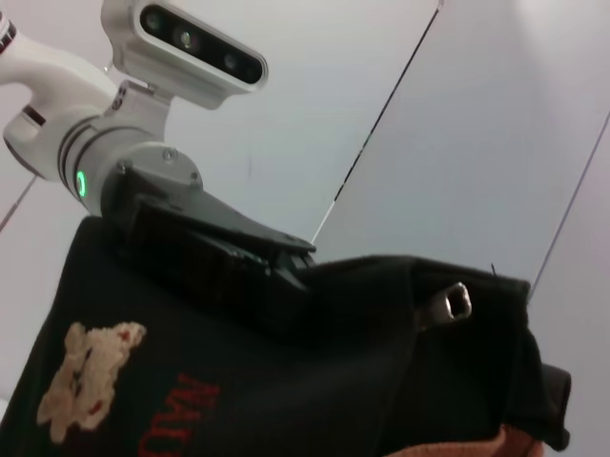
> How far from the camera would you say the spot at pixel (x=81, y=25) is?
733 millimeters.
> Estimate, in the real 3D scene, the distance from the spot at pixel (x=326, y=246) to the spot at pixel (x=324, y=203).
79 millimeters.
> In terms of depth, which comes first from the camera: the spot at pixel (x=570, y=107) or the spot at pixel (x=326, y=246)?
The spot at pixel (x=570, y=107).
